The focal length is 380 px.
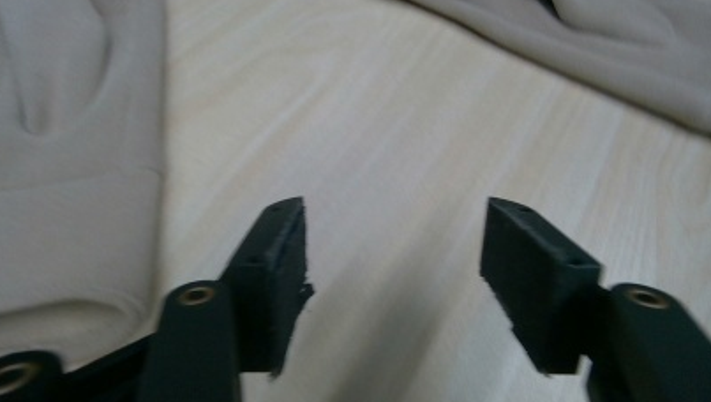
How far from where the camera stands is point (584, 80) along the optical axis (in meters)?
0.181

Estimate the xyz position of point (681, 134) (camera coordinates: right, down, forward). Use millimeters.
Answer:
(147, -30, 169)

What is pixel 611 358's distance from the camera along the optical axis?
0.204 ft

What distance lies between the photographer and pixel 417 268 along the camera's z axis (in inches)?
5.26

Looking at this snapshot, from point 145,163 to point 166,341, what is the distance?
0.371 feet

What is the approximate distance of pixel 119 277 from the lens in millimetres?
121

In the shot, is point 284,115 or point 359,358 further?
point 284,115

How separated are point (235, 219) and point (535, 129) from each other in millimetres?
131

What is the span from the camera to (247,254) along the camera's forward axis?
2.84 inches

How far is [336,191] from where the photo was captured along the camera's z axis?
0.147 metres

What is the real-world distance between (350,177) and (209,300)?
9.3 cm

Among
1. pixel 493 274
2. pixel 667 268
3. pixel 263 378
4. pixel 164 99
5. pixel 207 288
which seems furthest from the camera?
pixel 164 99

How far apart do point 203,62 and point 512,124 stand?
5.62 inches

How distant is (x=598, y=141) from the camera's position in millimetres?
165

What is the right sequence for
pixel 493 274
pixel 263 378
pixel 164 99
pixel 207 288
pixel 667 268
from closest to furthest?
pixel 207 288 → pixel 493 274 → pixel 263 378 → pixel 667 268 → pixel 164 99

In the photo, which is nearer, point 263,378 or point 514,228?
point 514,228

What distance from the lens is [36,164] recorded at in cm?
14.6

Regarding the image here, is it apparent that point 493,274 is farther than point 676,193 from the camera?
No

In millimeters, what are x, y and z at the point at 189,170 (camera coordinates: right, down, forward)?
(-64, -12, 148)

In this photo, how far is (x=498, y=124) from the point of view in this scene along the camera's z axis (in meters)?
0.167

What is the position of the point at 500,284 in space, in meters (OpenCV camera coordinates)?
(0.034, 0.020, 0.090)

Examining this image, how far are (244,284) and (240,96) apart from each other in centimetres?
12.0

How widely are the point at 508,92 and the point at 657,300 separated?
0.133 metres
